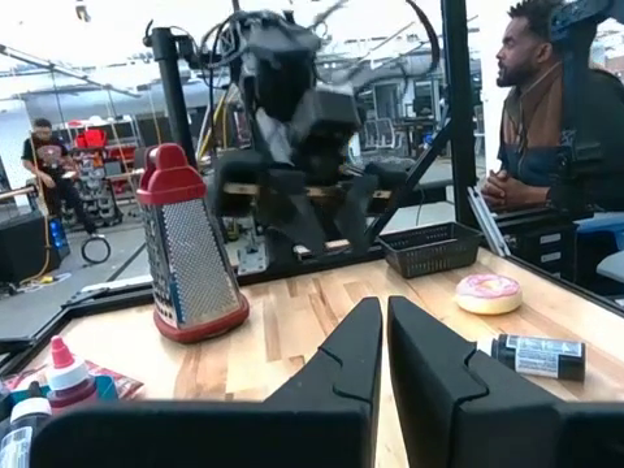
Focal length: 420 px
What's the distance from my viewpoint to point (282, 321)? 593 millimetres.
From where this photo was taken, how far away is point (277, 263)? 777 millimetres.
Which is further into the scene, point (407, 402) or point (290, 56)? Point (290, 56).
